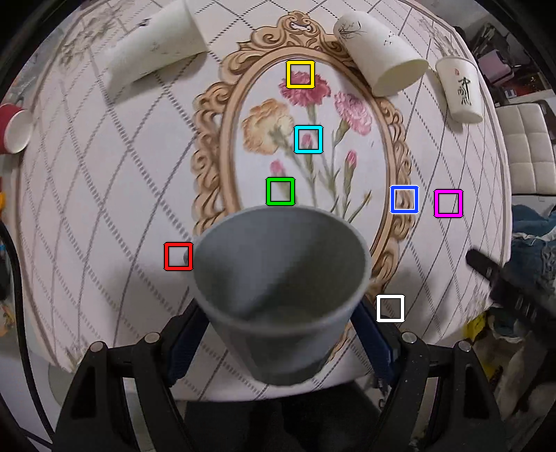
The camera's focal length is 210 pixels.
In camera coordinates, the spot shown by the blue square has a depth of 19 centimetres.
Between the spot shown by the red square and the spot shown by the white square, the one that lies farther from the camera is the spot shown by the white square.
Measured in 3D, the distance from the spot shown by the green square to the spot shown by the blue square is 13 centimetres.
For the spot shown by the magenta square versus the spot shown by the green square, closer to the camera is the spot shown by the green square.
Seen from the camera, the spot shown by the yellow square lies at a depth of 16 centimetres.
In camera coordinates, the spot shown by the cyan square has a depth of 17 centimetres.
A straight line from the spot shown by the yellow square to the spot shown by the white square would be 26 centimetres long.
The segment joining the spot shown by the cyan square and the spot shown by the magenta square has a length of 19 centimetres.
